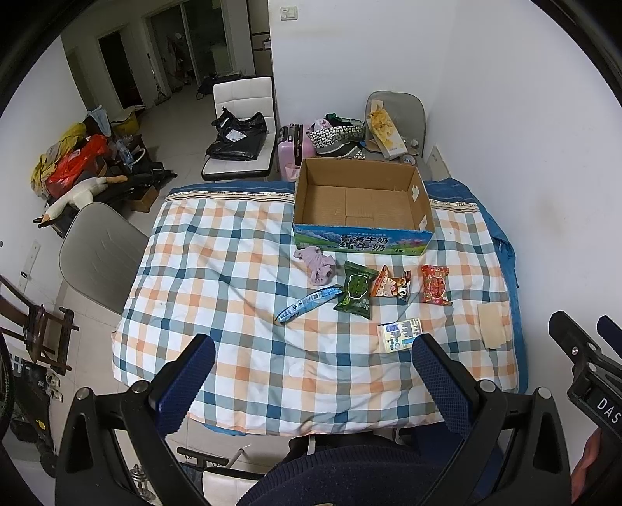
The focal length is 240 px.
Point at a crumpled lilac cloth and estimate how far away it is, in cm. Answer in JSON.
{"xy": [317, 267], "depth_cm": 57.2}
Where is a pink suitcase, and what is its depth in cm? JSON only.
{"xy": [292, 144], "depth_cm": 122.9}
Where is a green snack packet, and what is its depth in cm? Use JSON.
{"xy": [356, 292], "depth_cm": 54.7}
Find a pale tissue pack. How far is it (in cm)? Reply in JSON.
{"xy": [400, 335], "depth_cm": 50.7}
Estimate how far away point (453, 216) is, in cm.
64.0
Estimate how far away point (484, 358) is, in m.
0.476
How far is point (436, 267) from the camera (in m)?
0.570
